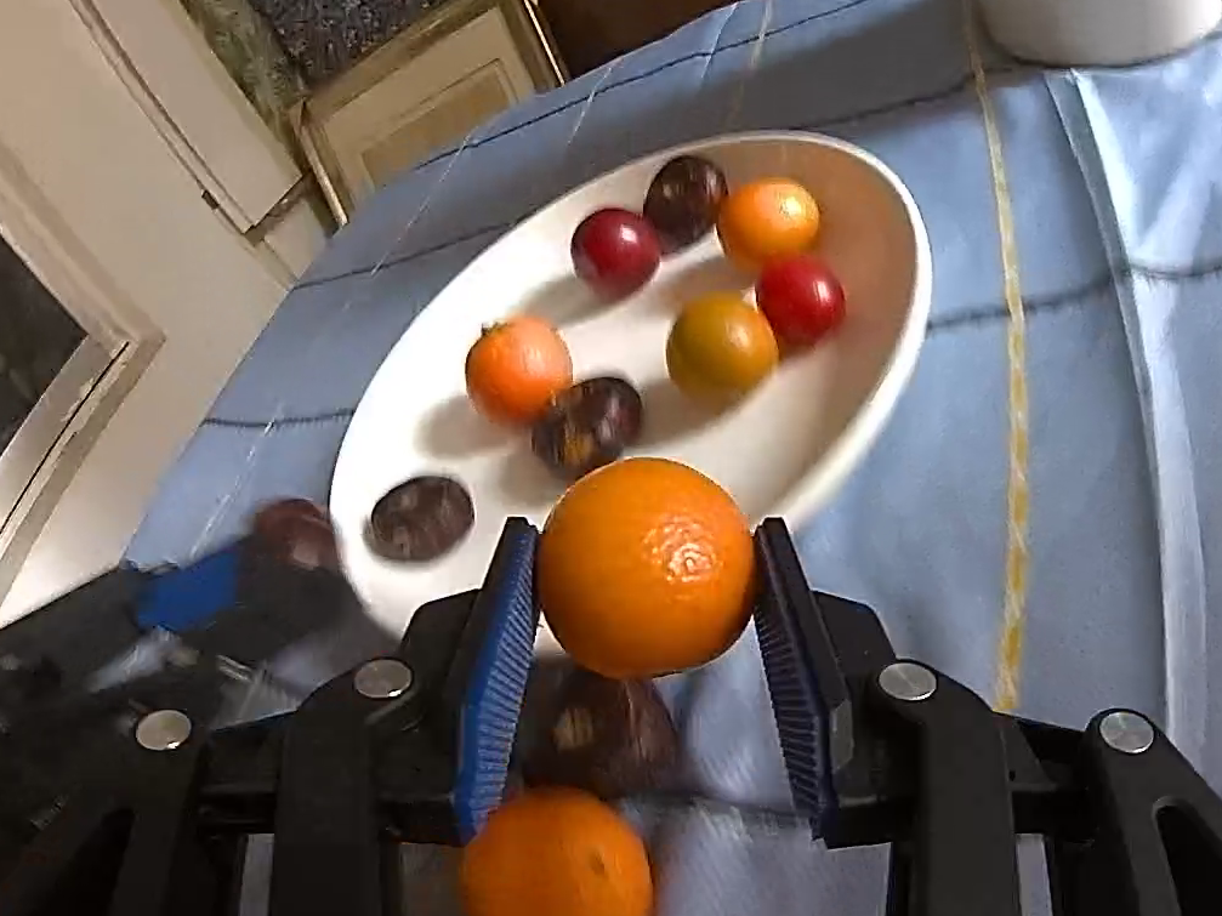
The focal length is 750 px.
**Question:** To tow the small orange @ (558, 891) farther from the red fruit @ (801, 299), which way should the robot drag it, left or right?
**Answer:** left

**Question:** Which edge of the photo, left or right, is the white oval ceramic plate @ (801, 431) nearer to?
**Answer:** right

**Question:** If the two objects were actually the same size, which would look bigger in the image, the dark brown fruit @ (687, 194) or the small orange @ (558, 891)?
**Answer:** the small orange

